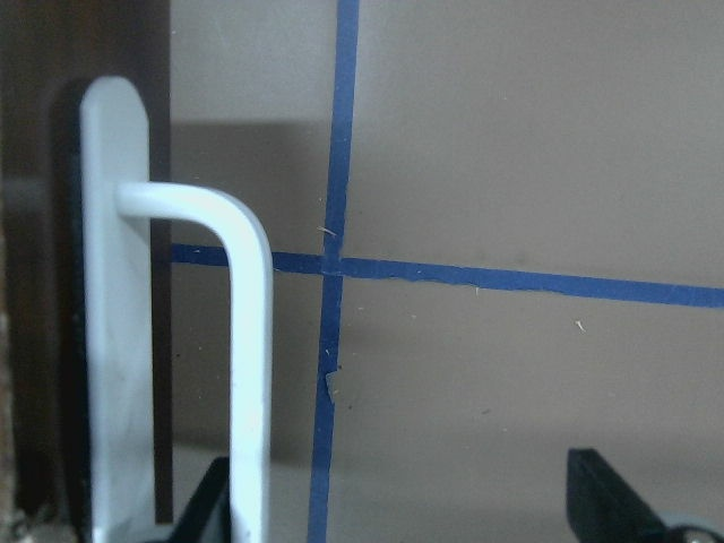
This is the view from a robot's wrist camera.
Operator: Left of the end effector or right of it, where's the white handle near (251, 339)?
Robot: Left
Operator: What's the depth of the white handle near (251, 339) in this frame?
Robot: 13.2 centimeters
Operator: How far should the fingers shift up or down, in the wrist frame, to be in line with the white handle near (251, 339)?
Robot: 4.4 centimeters up
